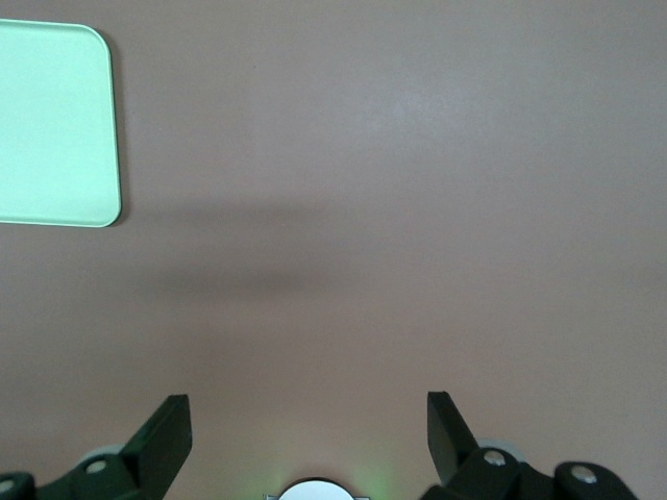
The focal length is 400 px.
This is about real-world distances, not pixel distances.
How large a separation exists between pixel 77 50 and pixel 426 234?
535 millimetres

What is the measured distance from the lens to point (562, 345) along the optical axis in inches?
24.79

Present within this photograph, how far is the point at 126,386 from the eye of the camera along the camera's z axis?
649 millimetres

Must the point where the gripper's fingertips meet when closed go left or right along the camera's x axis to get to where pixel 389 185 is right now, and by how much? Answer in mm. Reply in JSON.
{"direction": "right", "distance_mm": 86}

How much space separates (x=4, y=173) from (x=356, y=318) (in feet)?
1.797

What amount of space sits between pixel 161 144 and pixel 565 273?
617 mm

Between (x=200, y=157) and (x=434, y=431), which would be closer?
(x=434, y=431)

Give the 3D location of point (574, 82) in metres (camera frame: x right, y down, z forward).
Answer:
(0.321, -0.227, 0.537)

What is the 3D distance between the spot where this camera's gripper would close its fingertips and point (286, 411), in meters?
0.540

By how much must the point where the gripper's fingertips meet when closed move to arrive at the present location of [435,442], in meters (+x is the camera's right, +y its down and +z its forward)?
(0.045, 0.006, -0.026)

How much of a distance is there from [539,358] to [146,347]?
621 mm

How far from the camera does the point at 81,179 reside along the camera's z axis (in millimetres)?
568

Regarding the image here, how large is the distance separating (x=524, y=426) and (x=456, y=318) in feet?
0.762

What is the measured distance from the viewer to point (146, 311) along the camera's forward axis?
61.8 cm

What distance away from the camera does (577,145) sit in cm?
55.7

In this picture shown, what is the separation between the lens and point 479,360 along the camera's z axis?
63.6cm

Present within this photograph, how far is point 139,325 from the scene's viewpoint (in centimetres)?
62.3

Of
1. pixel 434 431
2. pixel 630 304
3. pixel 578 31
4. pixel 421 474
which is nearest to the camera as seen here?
pixel 434 431

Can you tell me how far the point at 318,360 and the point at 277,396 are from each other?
0.092m

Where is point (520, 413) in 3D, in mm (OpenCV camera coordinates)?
(304, 266, 659)

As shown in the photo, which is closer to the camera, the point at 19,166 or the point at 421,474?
the point at 19,166

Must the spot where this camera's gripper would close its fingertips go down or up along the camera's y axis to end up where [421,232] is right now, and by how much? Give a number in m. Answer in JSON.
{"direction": "up", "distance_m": 0.087}

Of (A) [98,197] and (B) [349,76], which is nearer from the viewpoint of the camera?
(B) [349,76]

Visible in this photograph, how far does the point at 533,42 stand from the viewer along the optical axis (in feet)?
1.725

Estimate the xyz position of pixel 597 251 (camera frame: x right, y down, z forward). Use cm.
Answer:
(38.8, 0.0, 59.3)

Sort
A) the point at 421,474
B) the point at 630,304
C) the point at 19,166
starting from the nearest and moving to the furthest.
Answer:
the point at 19,166 → the point at 630,304 → the point at 421,474

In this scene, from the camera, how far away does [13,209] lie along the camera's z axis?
0.579m
